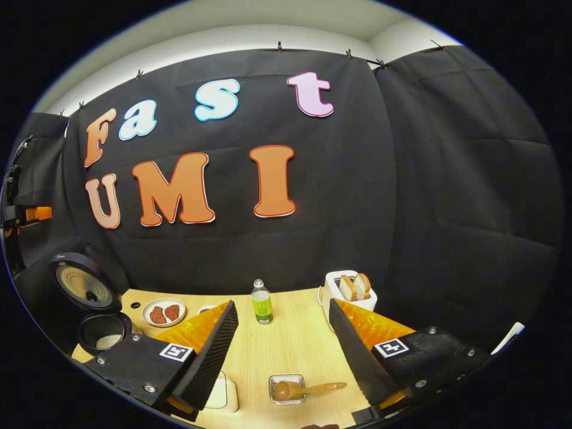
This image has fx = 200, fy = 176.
Is the gap between the camera and the counter at pixel (289, 348) smaller than 200 millimetres? Yes or no?
Answer:
no
For the log: distance between the surface at (411, 137) and the counter at pixel (289, 348)? Answer in millimetres. Leave out the unit.
Answer:
1044
The surface at (442, 231) is how far from the camera? Answer in millimetres. Leave out the unit.
Answer:
574
Guess how far the surface at (425, 149) is from the lens. Answer in millimetres. Leave out the unit.
Answer:
609
Distance of the surface at (425, 149) relative to the surface at (442, 231)? Answer in millimetres. Leave out the unit.
Answer:
393
